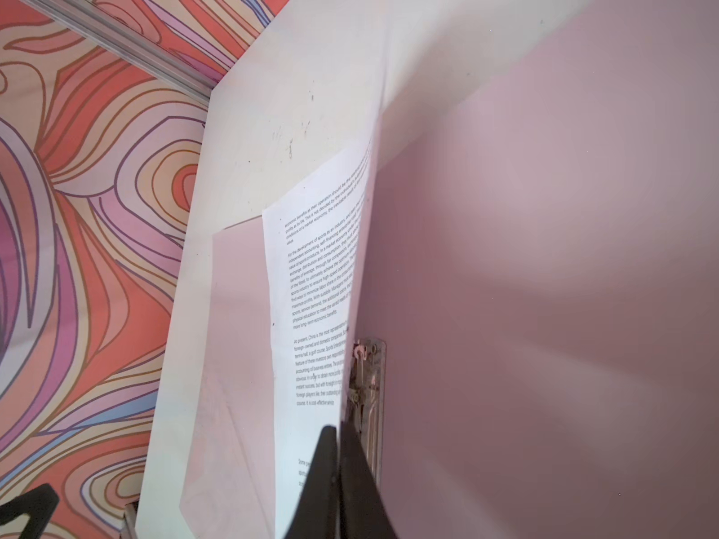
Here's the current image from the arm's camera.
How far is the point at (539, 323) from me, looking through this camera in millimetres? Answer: 134 mm
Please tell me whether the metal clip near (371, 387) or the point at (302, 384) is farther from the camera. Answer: the point at (302, 384)
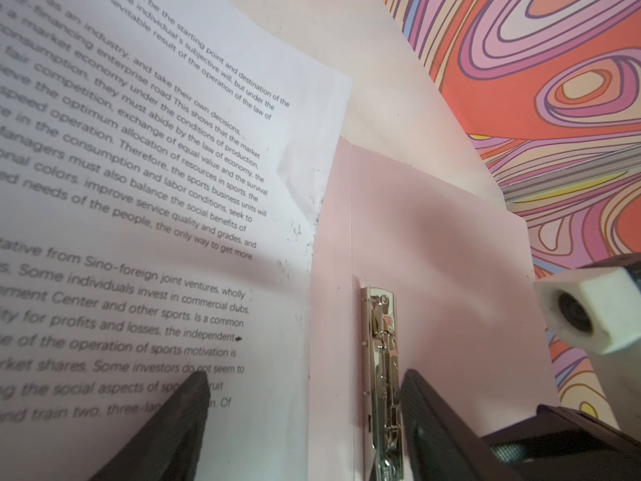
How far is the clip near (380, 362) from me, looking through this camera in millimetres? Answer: 173 mm
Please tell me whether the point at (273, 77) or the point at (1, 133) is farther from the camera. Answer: the point at (273, 77)
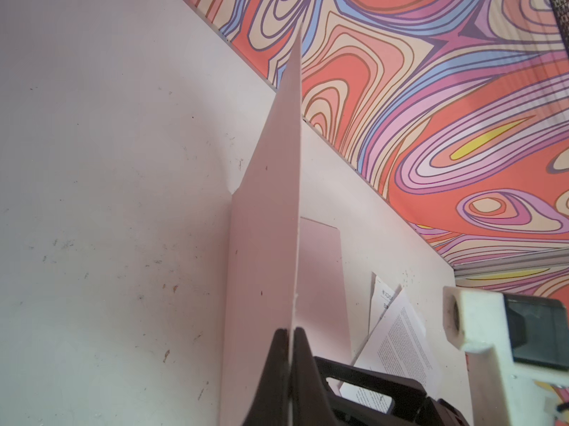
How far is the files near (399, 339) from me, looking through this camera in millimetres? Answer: 508 mm
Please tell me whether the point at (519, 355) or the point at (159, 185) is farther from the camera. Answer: the point at (159, 185)
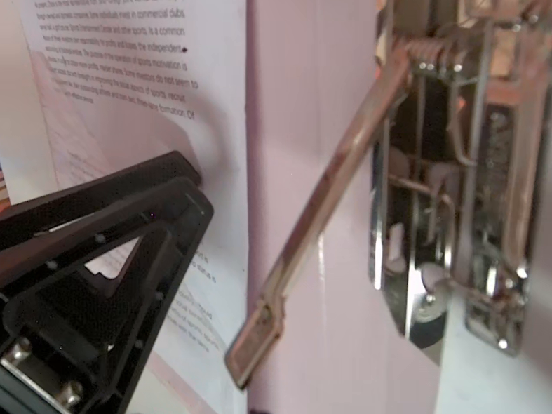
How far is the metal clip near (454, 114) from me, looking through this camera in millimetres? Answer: 97 mm
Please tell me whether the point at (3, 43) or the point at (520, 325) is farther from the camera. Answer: the point at (3, 43)
